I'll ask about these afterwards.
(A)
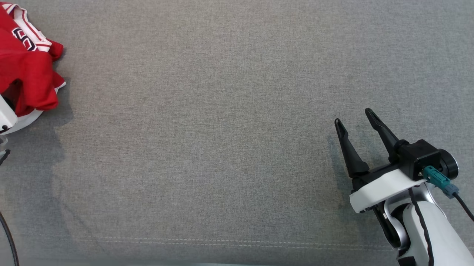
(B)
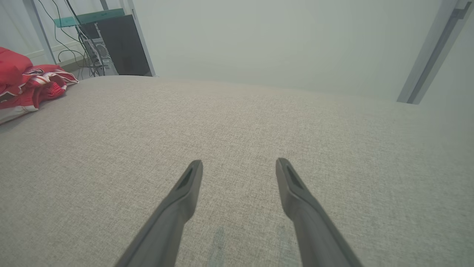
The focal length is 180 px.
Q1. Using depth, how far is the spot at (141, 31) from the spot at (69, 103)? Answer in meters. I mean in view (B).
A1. 0.570

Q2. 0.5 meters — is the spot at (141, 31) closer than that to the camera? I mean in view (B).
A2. nope

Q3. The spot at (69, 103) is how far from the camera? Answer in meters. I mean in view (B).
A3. 0.352

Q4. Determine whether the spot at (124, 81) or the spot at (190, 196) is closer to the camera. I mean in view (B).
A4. spot at (190, 196)

